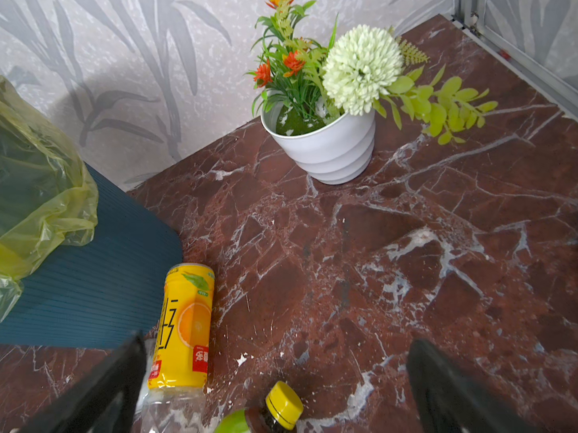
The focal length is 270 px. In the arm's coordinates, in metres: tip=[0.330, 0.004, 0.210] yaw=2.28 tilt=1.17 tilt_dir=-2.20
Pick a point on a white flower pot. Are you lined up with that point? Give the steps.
White flower pot: at (331, 152)
Where the gripper would land if lowered straight down: (379, 387)
Gap right in the picture ≈ 0.012 m, ignoring height (the point only appears left of the landing spot because of the viewpoint)
Gap up in the picture ≈ 0.195 m
Picture right, in the arm's axes = (cos(yaw), sin(yaw)) = (cos(2.28), sin(2.28)) = (-0.651, 0.759)
Picture up, in the arm's axes = (-sin(yaw), cos(yaw)) = (-0.759, -0.651)
Move = gap right * picture right + gap up * picture up = 0.012 * (-0.651, 0.759) + 0.195 * (-0.759, -0.651) = (-0.156, -0.118) m
Target = tip + move = (0.330, 0.004) + (-0.156, -0.118) = (0.174, -0.114) m
Length of the move = sqrt((-0.156)^2 + (-0.118)^2) = 0.196 m
Lined up (within 0.02 m)? 0.196 >= 0.02, so no
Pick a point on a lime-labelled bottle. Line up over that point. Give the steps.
Lime-labelled bottle: at (273, 418)
Where the gripper would land if lowered straight down: (379, 387)
Gap right in the picture ≈ -0.084 m
Gap up in the picture ≈ -0.020 m
Picture right, in the arm's axes = (cos(yaw), sin(yaw)) = (cos(2.28), sin(2.28)) = (-0.651, 0.759)
Picture up, in the arm's axes = (-sin(yaw), cos(yaw)) = (-0.759, -0.651)
Move = gap right * picture right + gap up * picture up = -0.084 * (-0.651, 0.759) + (-0.020) * (-0.759, -0.651) = (0.070, -0.051) m
Target = tip + move = (0.330, 0.004) + (0.070, -0.051) = (0.400, -0.047) m
Length of the move = sqrt(0.070^2 + (-0.051)^2) = 0.087 m
Lined up before moving (within 0.02 m)? 0.087 >= 0.02, so no
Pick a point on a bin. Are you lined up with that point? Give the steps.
Bin: at (90, 296)
Where the gripper would land if lowered straight down: (379, 387)
Gap right in the picture ≈ -0.283 m
Gap up in the picture ≈ 0.087 m
Picture right, in the arm's axes = (cos(yaw), sin(yaw)) = (cos(2.28), sin(2.28)) = (-0.651, 0.759)
Picture up, in the arm's axes = (-sin(yaw), cos(yaw)) = (-0.759, -0.651)
Move = gap right * picture right + gap up * picture up = -0.283 * (-0.651, 0.759) + 0.087 * (-0.759, -0.651) = (0.118, -0.271) m
Target = tip + move = (0.330, 0.004) + (0.118, -0.271) = (0.448, -0.267) m
Length of the move = sqrt(0.118^2 + (-0.271)^2) = 0.296 m
Lined up (within 0.02 m)? 0.296 >= 0.02, so no
